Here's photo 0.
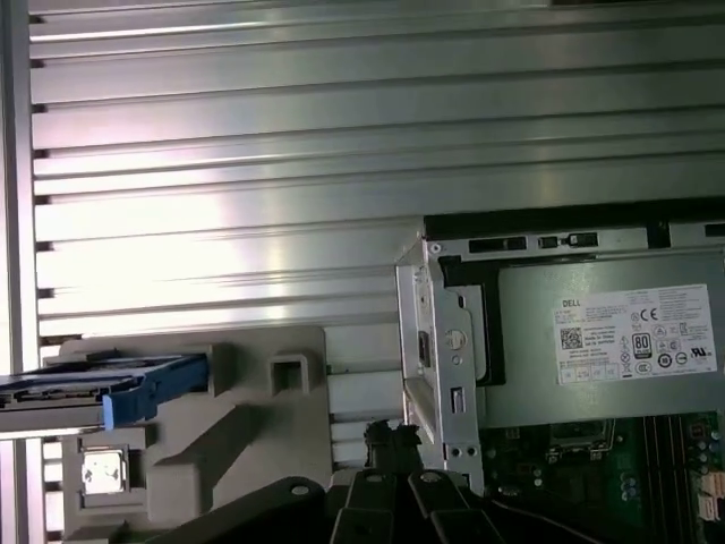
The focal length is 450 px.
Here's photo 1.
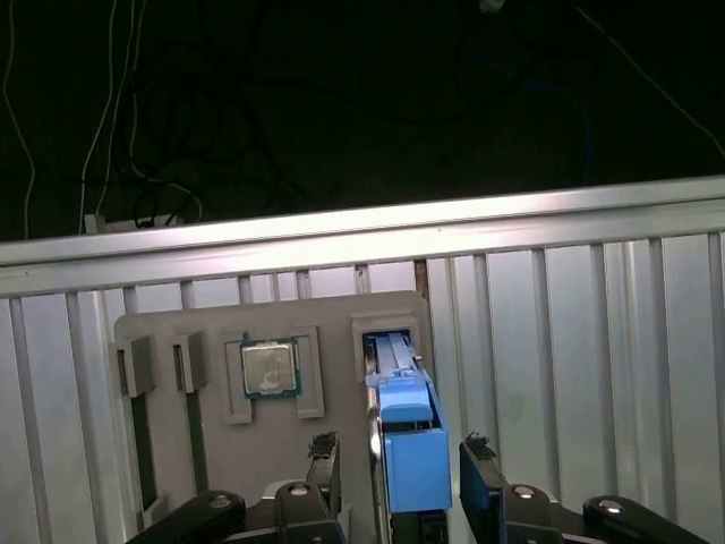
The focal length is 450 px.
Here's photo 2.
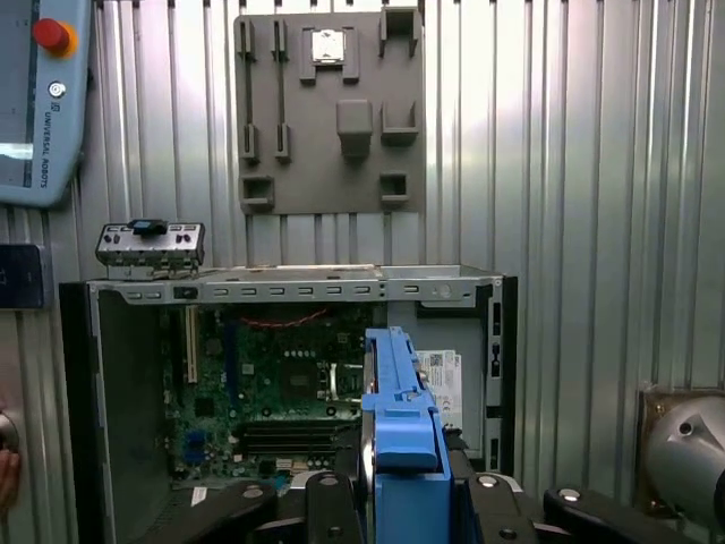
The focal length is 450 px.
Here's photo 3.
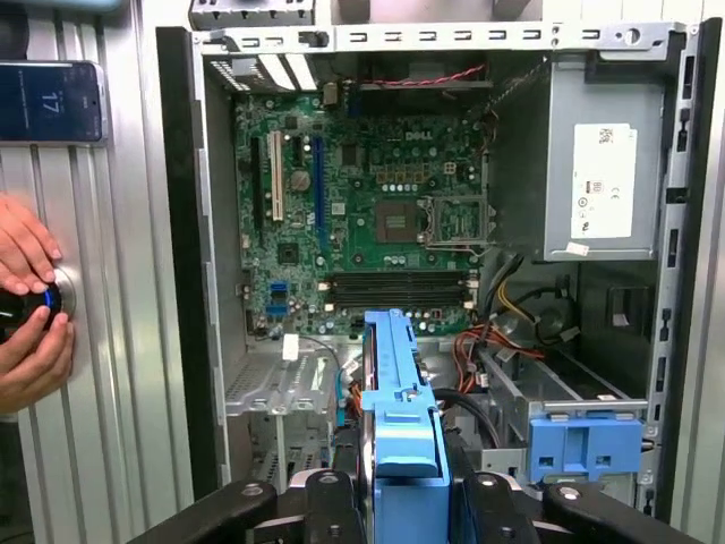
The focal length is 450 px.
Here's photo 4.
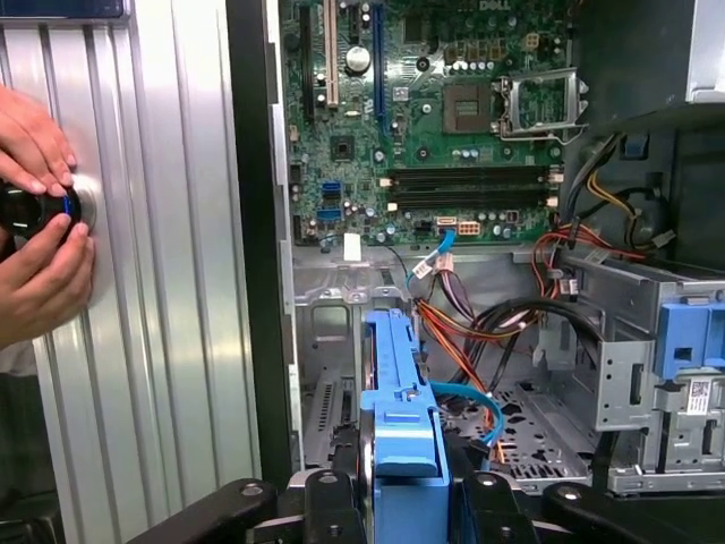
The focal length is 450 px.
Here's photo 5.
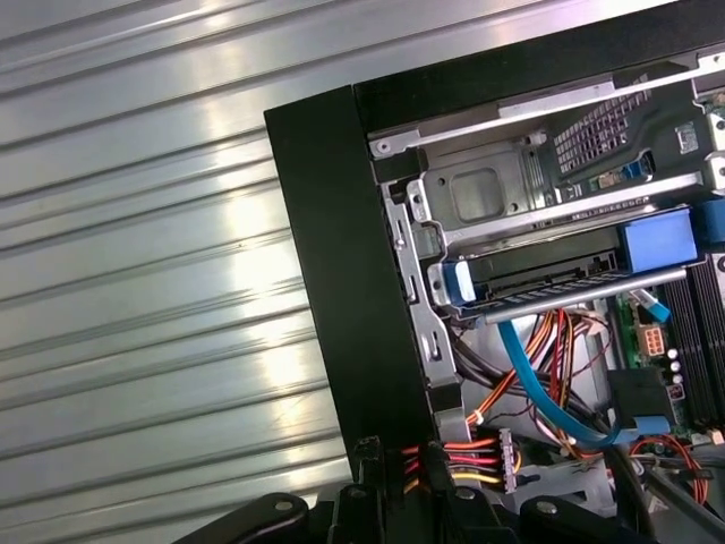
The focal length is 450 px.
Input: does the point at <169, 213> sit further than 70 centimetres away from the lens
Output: No.
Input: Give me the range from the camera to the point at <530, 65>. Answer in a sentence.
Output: The point at <530, 65> sits 16.5 centimetres from the camera.
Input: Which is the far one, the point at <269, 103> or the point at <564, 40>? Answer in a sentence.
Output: Between the point at <269, 103> and the point at <564, 40>, the object deeper in the scene is the point at <269, 103>.
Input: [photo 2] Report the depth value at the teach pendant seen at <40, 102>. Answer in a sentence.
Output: The depth of the teach pendant seen at <40, 102> is 46.8 centimetres.
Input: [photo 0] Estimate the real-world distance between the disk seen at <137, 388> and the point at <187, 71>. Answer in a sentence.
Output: The disk seen at <137, 388> and the point at <187, 71> are 28.3 centimetres apart.
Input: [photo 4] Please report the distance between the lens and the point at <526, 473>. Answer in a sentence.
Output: The depth of the point at <526, 473> is 31.2 centimetres.
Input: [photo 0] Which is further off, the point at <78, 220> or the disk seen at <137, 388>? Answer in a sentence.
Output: Measured from the camera, the farther of the point at <78, 220> and the disk seen at <137, 388> is the point at <78, 220>.
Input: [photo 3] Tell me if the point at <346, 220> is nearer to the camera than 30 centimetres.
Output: No.
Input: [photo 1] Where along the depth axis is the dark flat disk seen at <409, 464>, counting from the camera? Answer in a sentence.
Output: Measured from the camera, the dark flat disk seen at <409, 464> is 14.6 centimetres away.
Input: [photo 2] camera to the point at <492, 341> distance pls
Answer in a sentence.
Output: The point at <492, 341> has a depth from the camera of 35.6 centimetres.
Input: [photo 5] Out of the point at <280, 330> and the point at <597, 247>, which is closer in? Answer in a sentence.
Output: Between the point at <280, 330> and the point at <597, 247>, the one more in the foreground is the point at <597, 247>.
